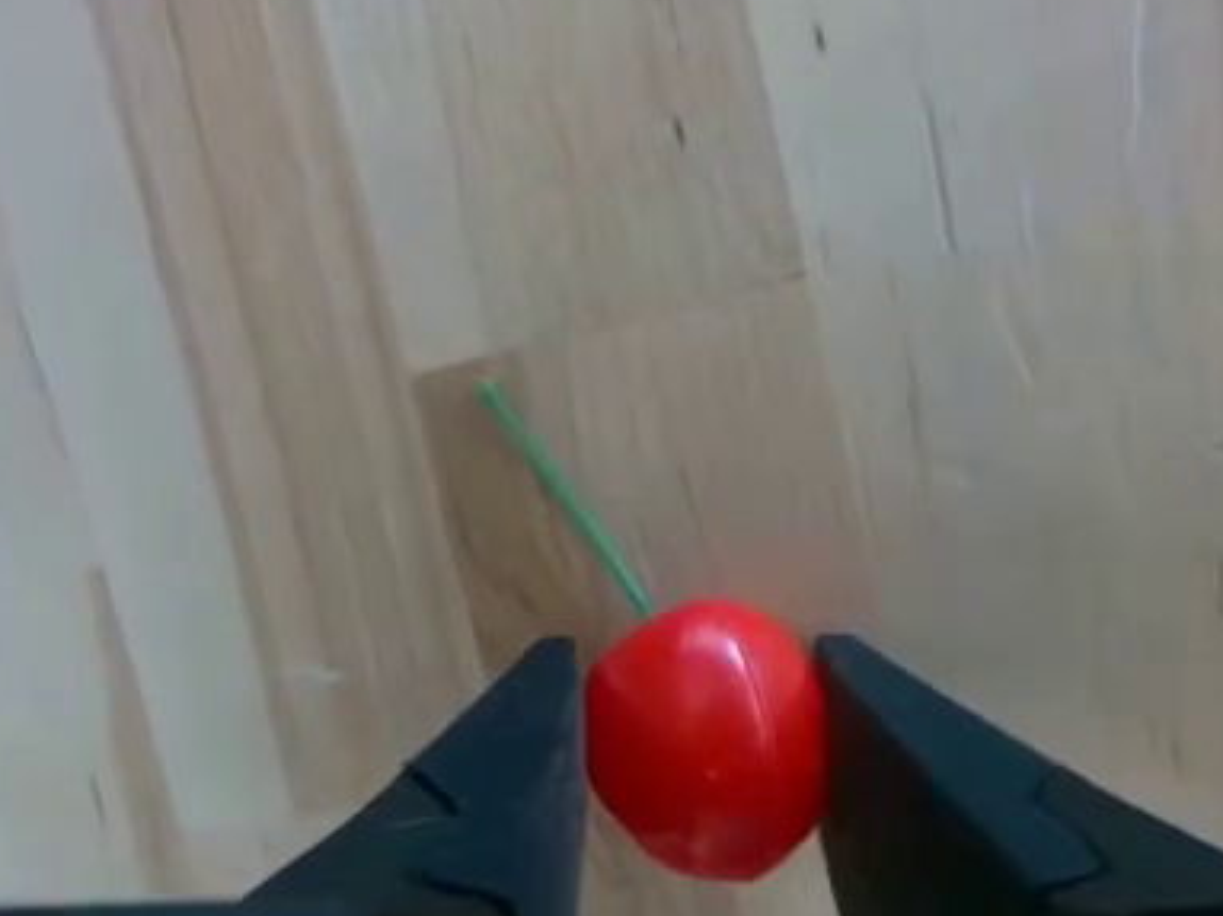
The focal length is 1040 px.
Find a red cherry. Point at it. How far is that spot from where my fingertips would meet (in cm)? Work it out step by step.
Where the fingertips would meet: pixel (721, 698), depth ≈ 10.9 cm
Red cherry: pixel (700, 687), depth ≈ 9.2 cm
Forward = object depth - fingertip depth = 9.2 - 10.9 = -1.7 cm
Right of the fingertips ≈ -0.3 cm
Down from the fingertips ≈ -0.4 cm
Total distance = sqrt(forward^2 + right^2 + down^2) = sqrt((-1.7)^2 + (-0.3)^2 + (-0.4)^2) = 1.8 cm
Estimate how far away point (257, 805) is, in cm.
12.1
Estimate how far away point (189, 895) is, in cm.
12.5
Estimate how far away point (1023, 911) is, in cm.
6.0
